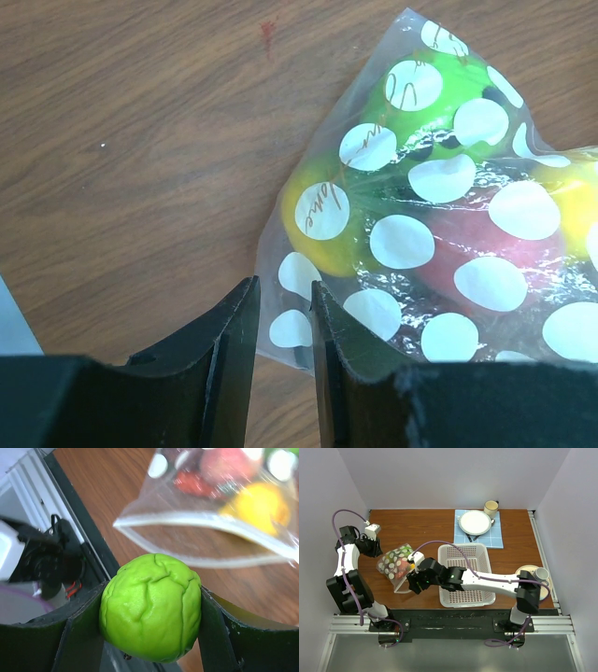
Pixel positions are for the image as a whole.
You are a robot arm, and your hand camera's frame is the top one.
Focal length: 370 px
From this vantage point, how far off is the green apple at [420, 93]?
About 18.3 cm.
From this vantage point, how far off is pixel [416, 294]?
About 17.3 cm.
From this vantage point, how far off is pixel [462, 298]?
About 16.9 cm.
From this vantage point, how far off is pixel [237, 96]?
About 25.1 cm.
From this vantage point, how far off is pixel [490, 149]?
About 17.5 cm.
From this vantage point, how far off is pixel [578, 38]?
About 27.1 cm.
